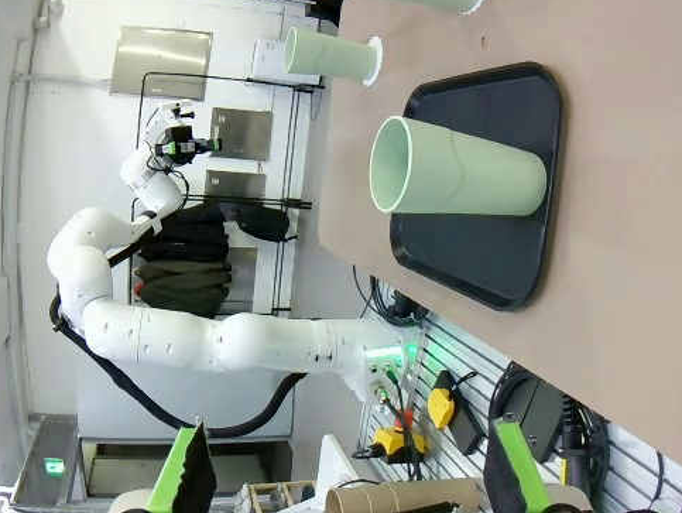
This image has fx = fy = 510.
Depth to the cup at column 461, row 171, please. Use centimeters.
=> Somewhere near 43.8 cm.
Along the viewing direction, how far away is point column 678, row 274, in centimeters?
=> It's about 33.0 cm away.
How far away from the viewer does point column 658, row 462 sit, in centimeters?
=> Looks like 45.4 cm.
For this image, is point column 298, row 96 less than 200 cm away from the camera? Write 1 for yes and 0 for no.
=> 0
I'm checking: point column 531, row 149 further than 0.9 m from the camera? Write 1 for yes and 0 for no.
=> 0
